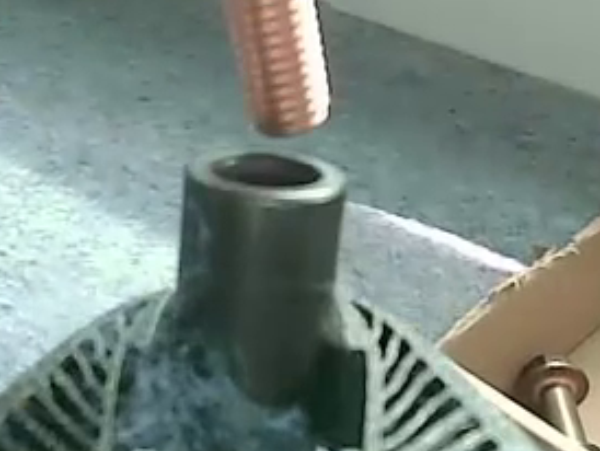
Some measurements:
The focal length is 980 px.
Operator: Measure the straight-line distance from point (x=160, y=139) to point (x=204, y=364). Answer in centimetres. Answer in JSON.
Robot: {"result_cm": 33}
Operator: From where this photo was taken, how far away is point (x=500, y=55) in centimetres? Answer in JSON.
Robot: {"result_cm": 52}
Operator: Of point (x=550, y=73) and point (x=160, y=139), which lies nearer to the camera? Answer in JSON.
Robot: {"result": "point (x=160, y=139)"}
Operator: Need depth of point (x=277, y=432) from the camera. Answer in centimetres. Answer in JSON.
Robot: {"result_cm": 11}
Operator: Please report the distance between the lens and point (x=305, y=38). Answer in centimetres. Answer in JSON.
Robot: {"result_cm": 11}
